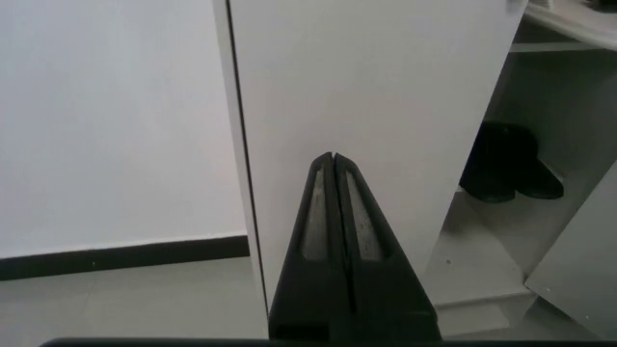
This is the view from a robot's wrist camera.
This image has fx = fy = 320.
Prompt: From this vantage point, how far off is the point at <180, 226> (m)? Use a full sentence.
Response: The point at <180, 226> appears at a camera distance of 0.669 m.

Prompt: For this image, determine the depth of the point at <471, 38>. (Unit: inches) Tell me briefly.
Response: The point at <471, 38> sits 10.4 in from the camera.

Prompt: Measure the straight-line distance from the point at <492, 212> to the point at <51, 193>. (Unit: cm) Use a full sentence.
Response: The vector from the point at <492, 212> to the point at <51, 193> has a length of 84.6 cm.

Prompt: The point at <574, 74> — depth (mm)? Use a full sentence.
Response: Seen from the camera, the point at <574, 74> lies at a depth of 442 mm.

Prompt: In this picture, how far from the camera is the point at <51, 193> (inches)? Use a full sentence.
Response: Measured from the camera, the point at <51, 193> is 22.5 in away.

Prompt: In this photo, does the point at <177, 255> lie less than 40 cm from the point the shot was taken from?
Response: no

